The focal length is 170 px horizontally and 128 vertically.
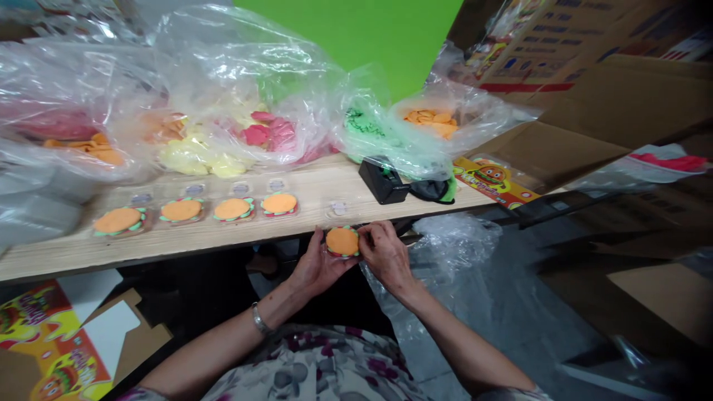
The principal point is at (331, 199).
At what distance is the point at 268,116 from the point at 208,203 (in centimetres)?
35.9

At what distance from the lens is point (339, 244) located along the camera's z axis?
29.1cm

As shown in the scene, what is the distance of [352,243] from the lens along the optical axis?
29.5 cm

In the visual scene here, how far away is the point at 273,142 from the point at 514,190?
2.023 feet

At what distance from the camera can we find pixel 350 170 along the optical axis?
0.473 metres

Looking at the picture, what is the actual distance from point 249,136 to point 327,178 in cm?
26.8

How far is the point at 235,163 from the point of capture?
0.428 m

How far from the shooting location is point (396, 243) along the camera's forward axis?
25.5cm

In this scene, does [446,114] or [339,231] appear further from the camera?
[446,114]

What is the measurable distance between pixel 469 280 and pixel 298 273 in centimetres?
116.9

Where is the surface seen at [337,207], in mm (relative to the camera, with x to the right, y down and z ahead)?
(13, 23, 354)

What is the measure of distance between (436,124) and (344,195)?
554mm

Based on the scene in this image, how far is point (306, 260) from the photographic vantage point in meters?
0.271

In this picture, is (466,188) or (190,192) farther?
(466,188)

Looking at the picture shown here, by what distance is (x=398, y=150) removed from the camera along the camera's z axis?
1.596ft

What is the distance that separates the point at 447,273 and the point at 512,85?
1045 millimetres

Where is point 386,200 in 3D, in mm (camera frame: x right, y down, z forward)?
(120, 2, 375)

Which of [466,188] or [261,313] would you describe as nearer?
[261,313]

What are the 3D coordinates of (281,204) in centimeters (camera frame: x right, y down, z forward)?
(-9.5, 1.4, 33.0)

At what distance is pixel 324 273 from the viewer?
280 mm

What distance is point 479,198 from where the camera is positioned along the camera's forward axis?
42.5 cm

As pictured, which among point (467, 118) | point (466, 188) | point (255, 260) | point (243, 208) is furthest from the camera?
point (255, 260)

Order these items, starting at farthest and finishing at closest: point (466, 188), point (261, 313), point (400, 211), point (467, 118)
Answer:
point (467, 118) > point (466, 188) > point (400, 211) > point (261, 313)
